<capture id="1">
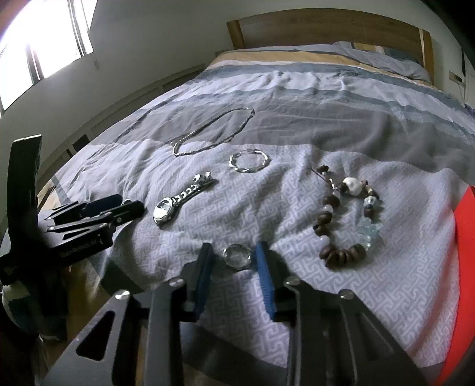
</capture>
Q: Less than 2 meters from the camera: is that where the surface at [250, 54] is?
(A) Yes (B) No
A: A
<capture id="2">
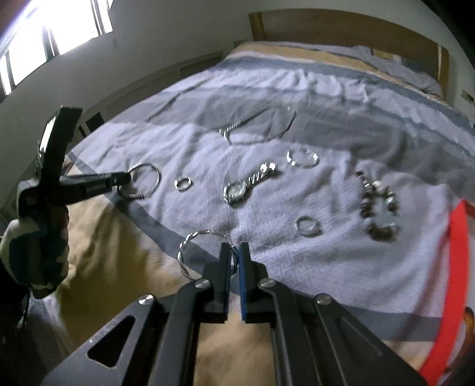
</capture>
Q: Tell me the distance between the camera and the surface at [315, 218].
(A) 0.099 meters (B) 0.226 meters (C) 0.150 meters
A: C
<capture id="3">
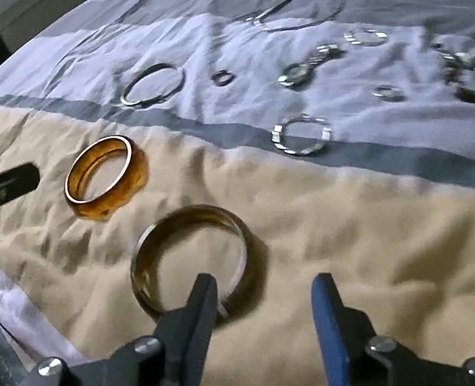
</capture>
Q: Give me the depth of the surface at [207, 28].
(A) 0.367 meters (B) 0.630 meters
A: A
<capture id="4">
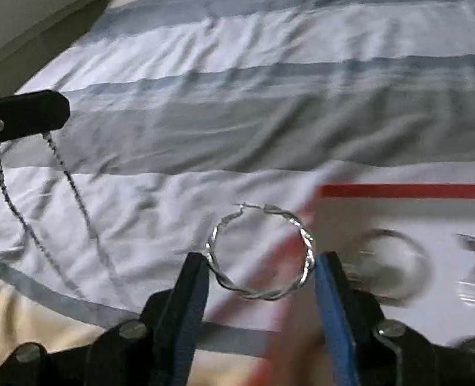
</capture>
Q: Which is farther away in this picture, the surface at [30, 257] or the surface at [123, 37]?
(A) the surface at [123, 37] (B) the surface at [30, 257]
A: A
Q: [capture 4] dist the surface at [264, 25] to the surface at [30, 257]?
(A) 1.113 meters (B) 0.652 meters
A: B
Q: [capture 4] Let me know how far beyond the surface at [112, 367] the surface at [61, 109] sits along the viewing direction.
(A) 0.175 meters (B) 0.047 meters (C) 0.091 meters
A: C
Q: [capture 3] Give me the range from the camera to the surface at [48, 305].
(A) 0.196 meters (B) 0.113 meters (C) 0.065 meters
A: A
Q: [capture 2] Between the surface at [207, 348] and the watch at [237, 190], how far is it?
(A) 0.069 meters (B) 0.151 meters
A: B
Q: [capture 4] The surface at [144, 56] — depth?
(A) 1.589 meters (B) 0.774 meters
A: B
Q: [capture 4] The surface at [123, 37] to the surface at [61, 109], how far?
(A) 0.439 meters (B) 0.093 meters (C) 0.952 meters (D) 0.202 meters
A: C
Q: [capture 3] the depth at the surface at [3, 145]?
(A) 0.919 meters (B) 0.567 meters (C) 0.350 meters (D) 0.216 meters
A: C
